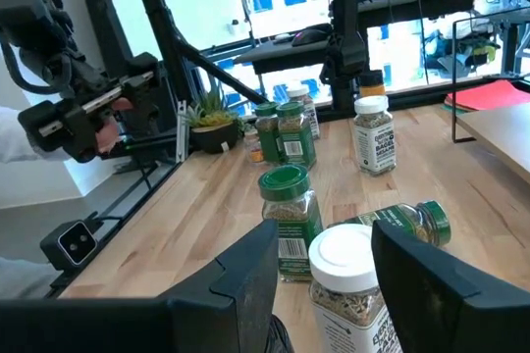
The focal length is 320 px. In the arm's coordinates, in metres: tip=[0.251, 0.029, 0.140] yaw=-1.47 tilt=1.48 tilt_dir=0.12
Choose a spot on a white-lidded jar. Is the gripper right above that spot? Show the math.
White-lidded jar: pixel (345, 279)
Where the gripper would land: below the picture
Gap right in the picture ≈ 0.004 m
Gap up in the picture ≈ 0.033 m
Picture right, in the arm's axes = (cos(yaw), sin(yaw)) = (cos(-1.47), sin(-1.47)) = (0.101, -0.995)
Picture up, in the arm's axes = (-sin(yaw), cos(yaw)) = (0.995, 0.101)
Move = gap right × picture right + gap up × picture up = 0.004 × (0.101, -0.995) + 0.033 × (0.995, 0.101) = (0.033, -0.001) m
Goal = tip + move = (0.251, 0.029) + (0.033, -0.001) = (0.284, 0.028) m
Length of the move = √(0.033² + (-0.001)²) = 0.033 m
Lined up (within 0.02 m)? 0.033 ≥ 0.02, so no
